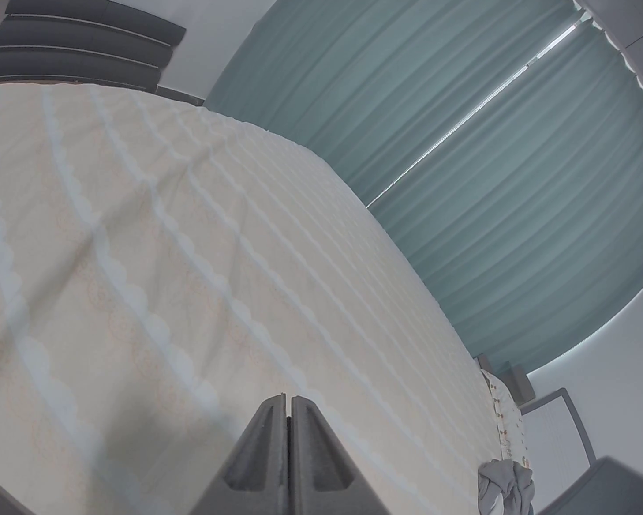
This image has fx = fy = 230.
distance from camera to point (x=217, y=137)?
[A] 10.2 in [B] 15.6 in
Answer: B
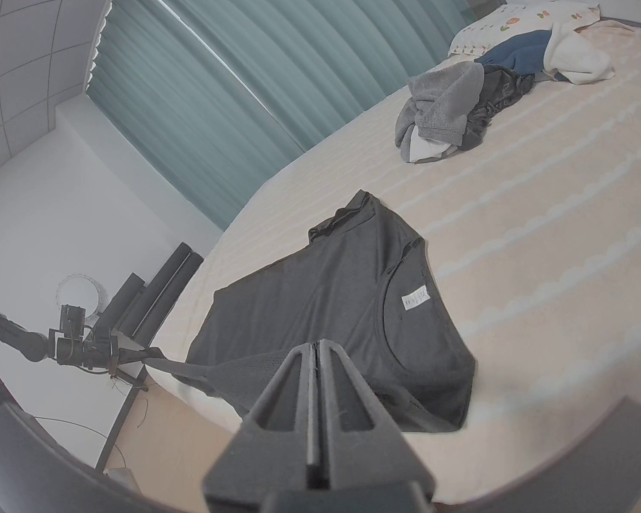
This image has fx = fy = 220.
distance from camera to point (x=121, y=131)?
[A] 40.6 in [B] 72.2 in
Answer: B
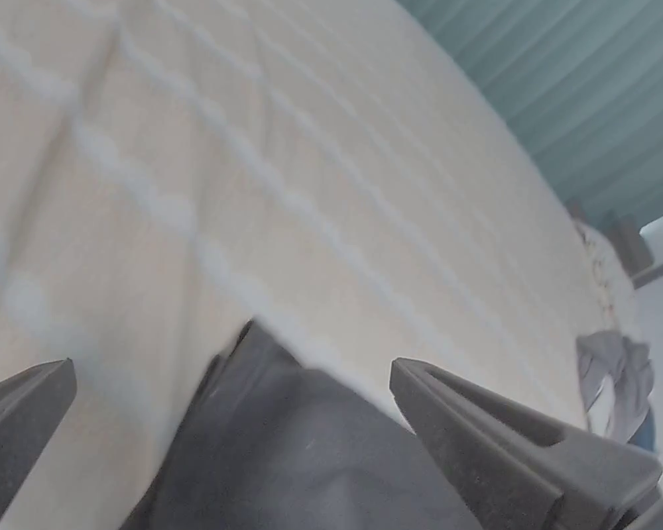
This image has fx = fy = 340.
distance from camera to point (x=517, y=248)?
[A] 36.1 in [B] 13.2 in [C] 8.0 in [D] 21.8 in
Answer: D
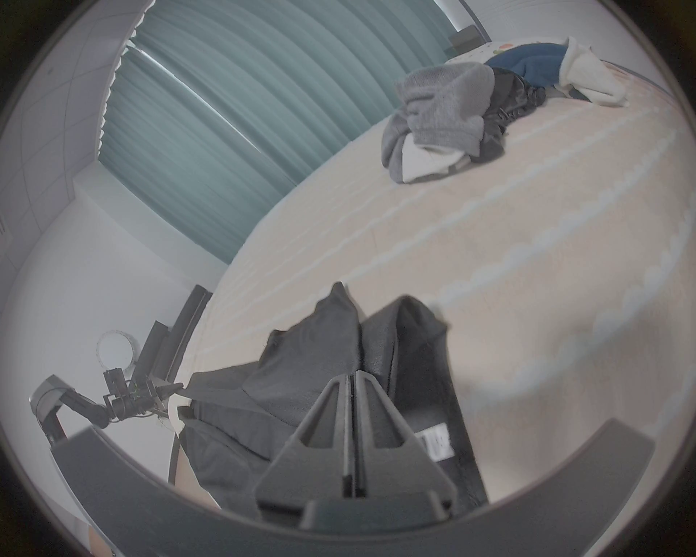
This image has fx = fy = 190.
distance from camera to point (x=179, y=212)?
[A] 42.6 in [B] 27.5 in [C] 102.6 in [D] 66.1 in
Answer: D
